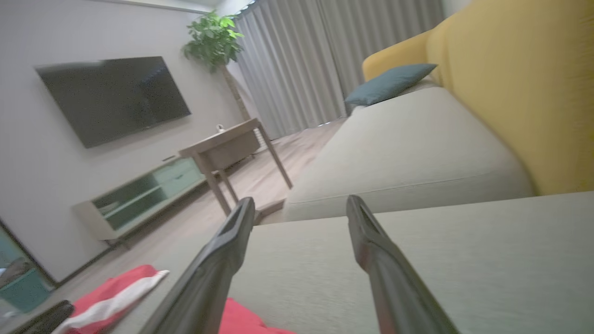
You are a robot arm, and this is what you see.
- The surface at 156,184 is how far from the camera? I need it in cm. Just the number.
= 216.1
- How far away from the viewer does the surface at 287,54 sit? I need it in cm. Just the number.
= 358.4
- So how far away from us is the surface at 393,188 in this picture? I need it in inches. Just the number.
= 19.6
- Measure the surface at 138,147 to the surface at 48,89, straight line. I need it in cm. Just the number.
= 82.3
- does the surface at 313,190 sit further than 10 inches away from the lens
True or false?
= true
